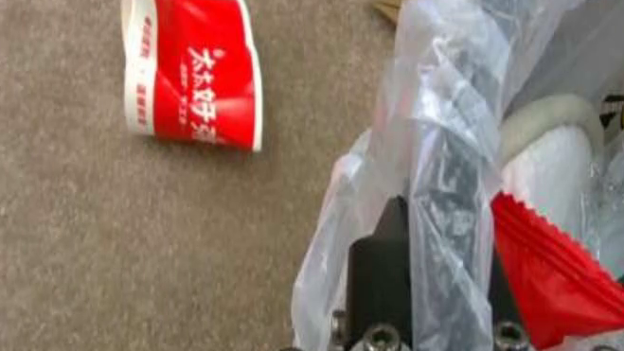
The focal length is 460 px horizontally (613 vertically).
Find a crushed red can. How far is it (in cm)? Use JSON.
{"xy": [193, 77], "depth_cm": 36.9}
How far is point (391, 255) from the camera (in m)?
0.115
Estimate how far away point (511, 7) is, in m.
0.108
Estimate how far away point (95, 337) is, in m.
0.344
